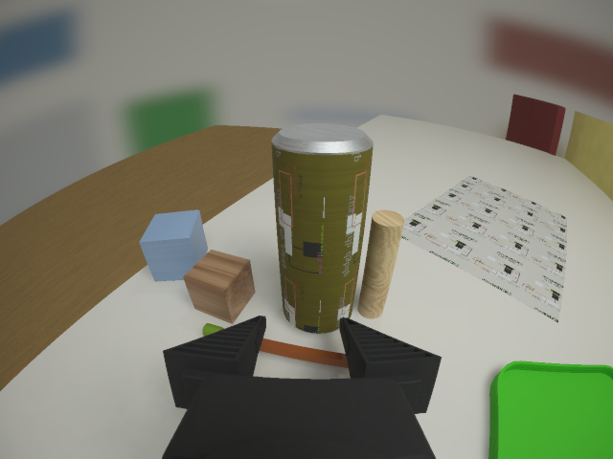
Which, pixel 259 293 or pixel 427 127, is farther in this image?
pixel 427 127

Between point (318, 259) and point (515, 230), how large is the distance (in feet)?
1.033

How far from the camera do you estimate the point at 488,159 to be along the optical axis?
1.915ft

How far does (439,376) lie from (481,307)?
3.32 inches

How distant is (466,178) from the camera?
45.8 cm

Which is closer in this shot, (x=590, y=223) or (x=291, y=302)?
(x=291, y=302)

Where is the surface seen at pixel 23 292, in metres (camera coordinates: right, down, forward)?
(-2.164, 0.480, 1.327)

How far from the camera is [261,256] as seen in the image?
26.8 cm

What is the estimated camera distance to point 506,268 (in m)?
0.243

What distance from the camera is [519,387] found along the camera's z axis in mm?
132

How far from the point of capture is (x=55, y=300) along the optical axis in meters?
1.320

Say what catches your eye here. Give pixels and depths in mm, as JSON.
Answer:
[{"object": "can", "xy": [320, 220], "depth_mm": 137}, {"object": "pencil", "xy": [292, 350], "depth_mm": 169}, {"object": "cylinder", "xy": [379, 262], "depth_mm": 173}, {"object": "block", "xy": [173, 244], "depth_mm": 214}, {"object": "cube", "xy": [220, 285], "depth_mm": 181}]

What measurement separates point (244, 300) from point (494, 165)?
62.2cm

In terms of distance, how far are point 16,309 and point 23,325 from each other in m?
0.246

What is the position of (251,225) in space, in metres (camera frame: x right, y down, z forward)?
(-0.063, -0.005, 0.317)

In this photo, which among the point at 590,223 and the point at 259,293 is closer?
the point at 259,293

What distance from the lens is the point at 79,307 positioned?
1310 millimetres

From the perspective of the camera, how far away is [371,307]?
19.5 cm
